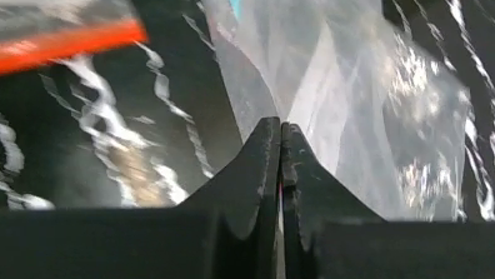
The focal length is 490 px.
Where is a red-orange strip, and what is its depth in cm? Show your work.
Pixel: (18, 54)
Opposite edges: (12, 40), (17, 70)
Span in the image = √((17 − 12)² + (70 − 40)²) = 30 px
Real span ≈ 1.6 cm
Depth = focal length × real span / span in the image = 490 × 1.6 / 30 = 26.1 cm
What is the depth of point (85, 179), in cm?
27.0
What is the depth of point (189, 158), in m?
0.30
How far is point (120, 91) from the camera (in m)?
0.29
